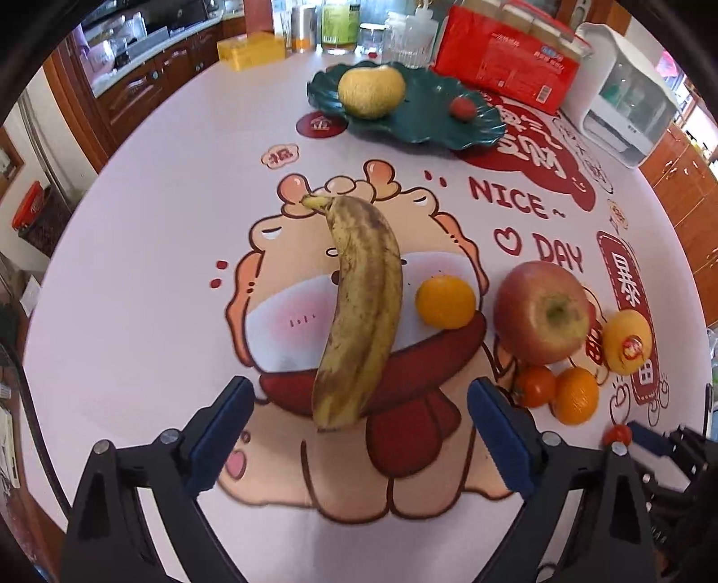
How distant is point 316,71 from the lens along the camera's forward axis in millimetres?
322

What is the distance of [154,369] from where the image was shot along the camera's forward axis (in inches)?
5.66

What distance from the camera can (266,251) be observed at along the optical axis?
18.2 cm

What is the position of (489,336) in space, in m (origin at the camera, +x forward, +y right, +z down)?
(0.170, 0.089, 0.022)

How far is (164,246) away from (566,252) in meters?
0.36

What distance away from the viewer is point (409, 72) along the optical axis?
0.975ft

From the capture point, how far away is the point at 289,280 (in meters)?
0.17

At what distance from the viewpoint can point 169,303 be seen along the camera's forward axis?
0.16 metres

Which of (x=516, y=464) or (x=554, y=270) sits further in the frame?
(x=554, y=270)

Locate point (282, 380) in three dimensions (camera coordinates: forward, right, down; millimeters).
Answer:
(151, -43, 44)

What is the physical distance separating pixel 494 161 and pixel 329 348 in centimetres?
27.2

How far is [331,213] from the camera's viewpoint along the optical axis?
17.0cm

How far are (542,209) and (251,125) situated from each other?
0.33 metres

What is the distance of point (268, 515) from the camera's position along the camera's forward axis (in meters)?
0.12

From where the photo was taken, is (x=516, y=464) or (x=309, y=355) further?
(x=309, y=355)

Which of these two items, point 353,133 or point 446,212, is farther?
point 353,133

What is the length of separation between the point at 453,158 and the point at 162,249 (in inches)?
11.10
